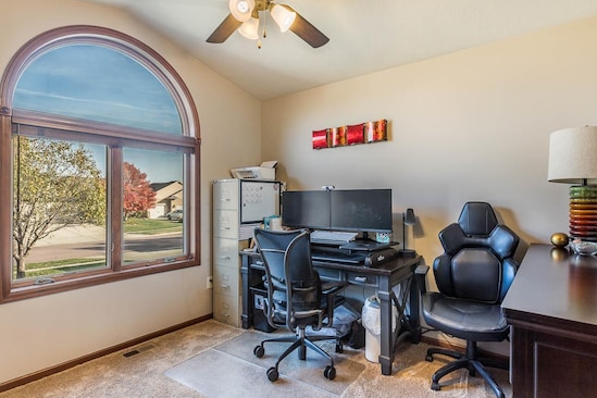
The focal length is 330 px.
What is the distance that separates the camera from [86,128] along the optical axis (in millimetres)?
2631

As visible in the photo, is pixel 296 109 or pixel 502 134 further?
pixel 296 109

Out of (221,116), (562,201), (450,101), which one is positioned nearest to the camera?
(562,201)

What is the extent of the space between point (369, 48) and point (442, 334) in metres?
2.50

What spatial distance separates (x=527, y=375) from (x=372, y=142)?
7.79 feet

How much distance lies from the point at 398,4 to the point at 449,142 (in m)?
1.14

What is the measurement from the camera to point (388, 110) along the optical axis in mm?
2988

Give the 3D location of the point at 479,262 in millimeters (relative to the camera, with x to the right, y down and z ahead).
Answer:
(1337, 469, 2359)

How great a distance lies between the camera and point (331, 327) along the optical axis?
2.90 meters

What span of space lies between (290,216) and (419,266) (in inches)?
51.6

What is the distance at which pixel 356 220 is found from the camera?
2.87m

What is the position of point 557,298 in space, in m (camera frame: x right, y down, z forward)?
(0.86, 0.33, 1.05)

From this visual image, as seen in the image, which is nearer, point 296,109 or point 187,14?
point 187,14

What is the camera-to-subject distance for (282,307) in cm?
245

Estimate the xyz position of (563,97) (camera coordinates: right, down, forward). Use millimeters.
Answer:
(1855, -710, 2182)

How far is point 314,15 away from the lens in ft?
7.90

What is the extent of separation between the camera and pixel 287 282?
2.32 metres

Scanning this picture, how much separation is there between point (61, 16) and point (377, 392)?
3495 millimetres

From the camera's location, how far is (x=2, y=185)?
2267 mm

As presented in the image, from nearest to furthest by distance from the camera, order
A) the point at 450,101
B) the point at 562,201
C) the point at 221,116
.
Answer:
the point at 562,201
the point at 450,101
the point at 221,116

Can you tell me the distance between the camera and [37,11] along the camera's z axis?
2391 millimetres

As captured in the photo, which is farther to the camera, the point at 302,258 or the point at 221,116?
the point at 221,116

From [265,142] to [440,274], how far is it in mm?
2479
